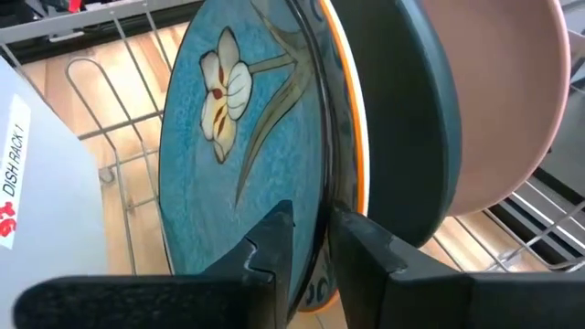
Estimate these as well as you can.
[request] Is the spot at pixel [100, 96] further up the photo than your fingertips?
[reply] Yes.
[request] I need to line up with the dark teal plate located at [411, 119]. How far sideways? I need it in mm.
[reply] That's 35 mm right.
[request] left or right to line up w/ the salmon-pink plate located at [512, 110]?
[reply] Right, I think.
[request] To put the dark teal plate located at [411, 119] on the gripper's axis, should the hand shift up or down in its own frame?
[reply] It's up.
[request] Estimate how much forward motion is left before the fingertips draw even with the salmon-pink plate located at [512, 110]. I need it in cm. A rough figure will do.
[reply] 6 cm.
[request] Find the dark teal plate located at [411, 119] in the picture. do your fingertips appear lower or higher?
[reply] In the picture, the fingertips appear lower than the dark teal plate located at [411, 119].
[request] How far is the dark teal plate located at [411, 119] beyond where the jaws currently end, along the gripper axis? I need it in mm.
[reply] Approximately 15 mm.
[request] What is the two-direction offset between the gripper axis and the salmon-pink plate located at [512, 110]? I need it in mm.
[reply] Shift 105 mm right and 27 mm up.
